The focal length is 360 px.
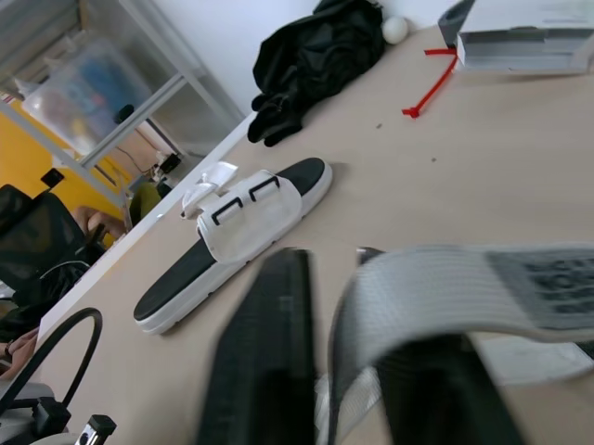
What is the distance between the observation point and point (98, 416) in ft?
0.647

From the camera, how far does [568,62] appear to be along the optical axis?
27.6 centimetres

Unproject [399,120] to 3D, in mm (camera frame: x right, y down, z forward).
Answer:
(114, -117, 394)

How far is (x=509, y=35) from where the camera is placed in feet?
1.043

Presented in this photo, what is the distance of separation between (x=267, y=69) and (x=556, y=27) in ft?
1.386

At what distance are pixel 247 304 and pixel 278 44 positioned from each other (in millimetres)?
615

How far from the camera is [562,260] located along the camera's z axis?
2.78 inches

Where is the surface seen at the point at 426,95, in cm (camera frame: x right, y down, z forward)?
(14.2, -14.3, 38.9)

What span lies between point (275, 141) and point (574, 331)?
57.7cm

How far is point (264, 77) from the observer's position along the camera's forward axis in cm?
61.1

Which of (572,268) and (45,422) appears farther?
(45,422)

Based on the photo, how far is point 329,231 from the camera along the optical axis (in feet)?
1.068

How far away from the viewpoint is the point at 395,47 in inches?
22.71

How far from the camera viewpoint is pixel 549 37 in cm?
29.9

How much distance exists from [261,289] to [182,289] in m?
0.319

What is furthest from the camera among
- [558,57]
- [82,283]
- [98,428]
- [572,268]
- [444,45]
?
[82,283]

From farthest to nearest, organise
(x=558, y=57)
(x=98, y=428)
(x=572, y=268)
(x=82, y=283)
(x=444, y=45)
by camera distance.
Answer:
(x=82, y=283) > (x=444, y=45) > (x=558, y=57) > (x=98, y=428) > (x=572, y=268)

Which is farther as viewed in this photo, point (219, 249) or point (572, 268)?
point (219, 249)

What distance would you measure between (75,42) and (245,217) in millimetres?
1283

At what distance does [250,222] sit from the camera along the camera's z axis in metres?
0.354

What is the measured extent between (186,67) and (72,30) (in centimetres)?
46.8

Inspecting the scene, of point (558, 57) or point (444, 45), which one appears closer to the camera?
point (558, 57)

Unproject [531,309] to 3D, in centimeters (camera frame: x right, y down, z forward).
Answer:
(4.2, 1.5, 6.4)
